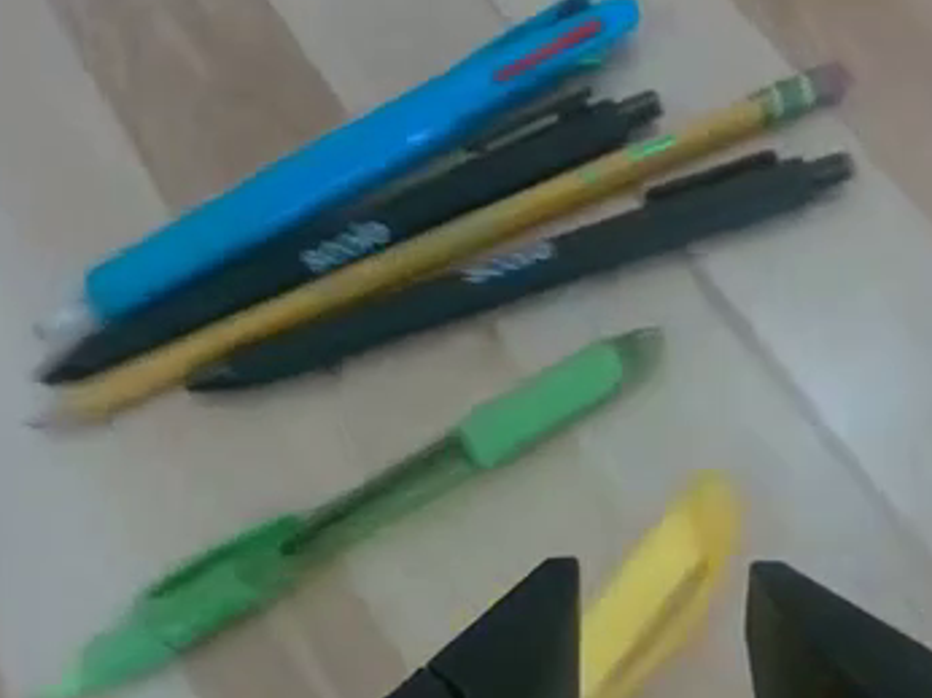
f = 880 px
> If a marble started at the yellow pen located at (x=645, y=599) and rolled straight toward the right edge of the photo, would it cross the photo's centre line?
no
> If each object's y is its pixel distance from the top edge of the image, which is farther from zero, the green pen located at (x=351, y=516) or the blue pen located at (x=351, y=152)?
the green pen
> If the gripper moves left in the camera's view, relative to the green pen located at (x=351, y=516) is it heading toward it or away from it?
toward it
> If the blue pen located at (x=351, y=152) and the yellow pen located at (x=645, y=599) are sorted by x with reverse=True, which ends up last, the blue pen located at (x=351, y=152) or the yellow pen located at (x=645, y=599)?
the blue pen
